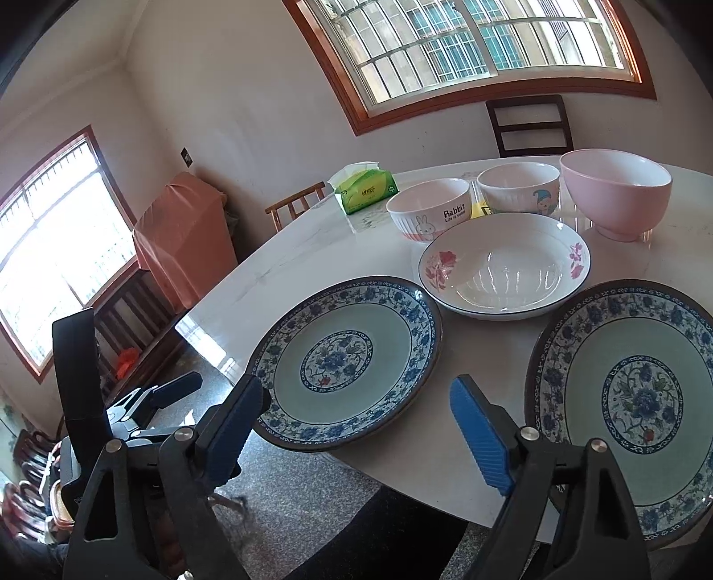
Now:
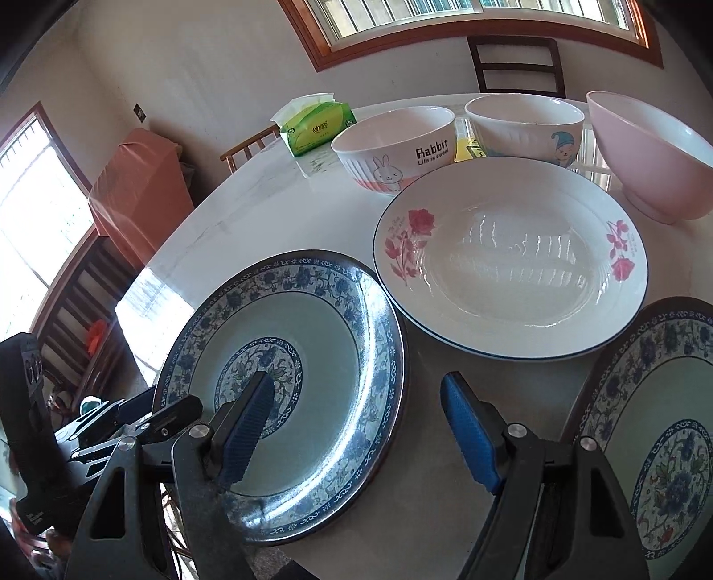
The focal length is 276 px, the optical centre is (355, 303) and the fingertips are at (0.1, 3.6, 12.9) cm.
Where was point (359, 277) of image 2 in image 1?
[410, 290]
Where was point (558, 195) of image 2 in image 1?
[537, 234]
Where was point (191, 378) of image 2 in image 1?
[278, 361]
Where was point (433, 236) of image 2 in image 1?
[455, 267]
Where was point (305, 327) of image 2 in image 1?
[372, 323]
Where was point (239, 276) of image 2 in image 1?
[320, 293]
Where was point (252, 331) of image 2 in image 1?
[331, 329]
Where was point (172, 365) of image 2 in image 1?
[263, 350]
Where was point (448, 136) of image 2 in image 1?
[464, 201]
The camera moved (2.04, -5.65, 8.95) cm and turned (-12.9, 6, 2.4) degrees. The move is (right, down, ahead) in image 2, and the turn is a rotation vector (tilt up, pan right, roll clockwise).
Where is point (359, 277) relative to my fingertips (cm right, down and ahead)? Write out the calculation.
Same point in image 1: (410, 290)
Lens distortion: small
Corrected for the turn = (410, 290) rotated by (12.9, -6, -2.4) degrees = (380, 225)
Parallax in y = 225 - 277 = -52 px
Pixels from centre = 225 - 303 = -78 px
Depth = (focal length * move down - pixels from centre * move ahead) / parallax = (276 * (-5.65) - (-78) * 8.95) / (-52) = (-1559.4 - (-698.1)) / (-52) = -861.3 / (-52) = 16.6 cm
Right of the camera = (x - centre x) * depth / focal length = (359 - 355) * 16.6 / 276 = 0.2 cm
Down from the camera = (y - centre y) * depth / focal length = (277 - 303) * 16.6 / 276 = -1.6 cm
Offset = (right, down, depth) - fingertips = (0.2, -1.6, 16.6) - (0.1, 3.6, 12.9) = (0.1, -5.2, 3.7) cm
Would the fingertips close on that exact spot? no
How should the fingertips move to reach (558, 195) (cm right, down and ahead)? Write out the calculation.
Same point in image 1: (537, 234)
Lens distortion: too large to triangulate
Depth by eye ≈ 14.4 cm
Right of the camera ≈ 14.4 cm
Down from the camera ≈ -7.6 cm
Offset = (right, down, depth) - fingertips = (14.4, -7.6, 14.4) - (0.1, 3.6, 12.9) = (14.3, -11.2, 1.5) cm
Would the fingertips close on that exact spot? no
